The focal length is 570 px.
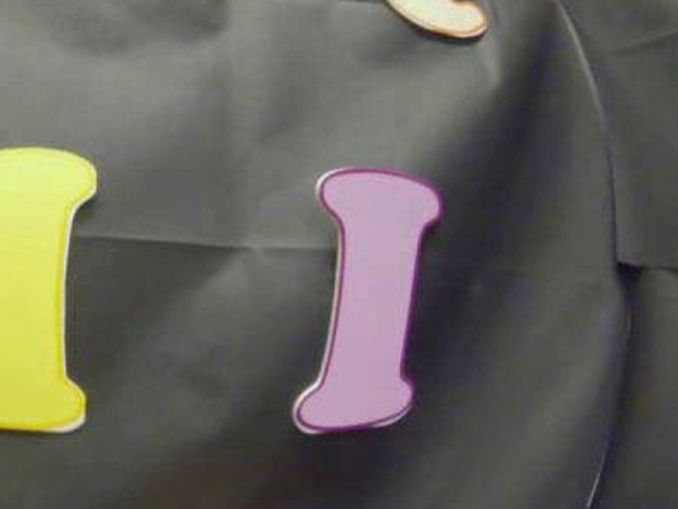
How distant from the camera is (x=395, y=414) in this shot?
0.63 m

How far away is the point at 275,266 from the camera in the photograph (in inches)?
22.90

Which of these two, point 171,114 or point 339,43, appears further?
point 339,43

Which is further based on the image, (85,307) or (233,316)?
(233,316)

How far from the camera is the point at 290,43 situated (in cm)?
73.1

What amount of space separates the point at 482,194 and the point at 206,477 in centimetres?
56.5

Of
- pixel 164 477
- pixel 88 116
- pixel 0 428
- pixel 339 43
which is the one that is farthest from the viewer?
pixel 339 43

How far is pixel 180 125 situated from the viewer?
601 millimetres

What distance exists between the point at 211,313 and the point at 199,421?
125 mm

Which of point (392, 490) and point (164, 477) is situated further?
point (392, 490)

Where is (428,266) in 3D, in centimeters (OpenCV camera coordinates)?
(11.1, 1.2, 67.2)

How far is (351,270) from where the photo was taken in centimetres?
60.9

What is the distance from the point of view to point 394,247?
25.19 inches

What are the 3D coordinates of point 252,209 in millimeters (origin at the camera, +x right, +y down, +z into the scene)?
(-93, -54, 604)

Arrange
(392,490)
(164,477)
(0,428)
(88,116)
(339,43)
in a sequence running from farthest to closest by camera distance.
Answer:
(339,43) → (392,490) → (88,116) → (164,477) → (0,428)

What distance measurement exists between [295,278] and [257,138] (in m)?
0.20

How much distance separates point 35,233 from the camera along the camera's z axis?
47.4cm

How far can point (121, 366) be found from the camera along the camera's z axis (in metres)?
0.49

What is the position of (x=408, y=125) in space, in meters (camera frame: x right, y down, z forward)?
(0.114, -0.201, 0.765)

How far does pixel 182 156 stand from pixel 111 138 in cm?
7.9

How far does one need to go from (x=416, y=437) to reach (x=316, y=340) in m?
0.21

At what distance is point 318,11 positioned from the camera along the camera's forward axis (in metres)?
0.78

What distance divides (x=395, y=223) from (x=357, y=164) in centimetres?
10.7
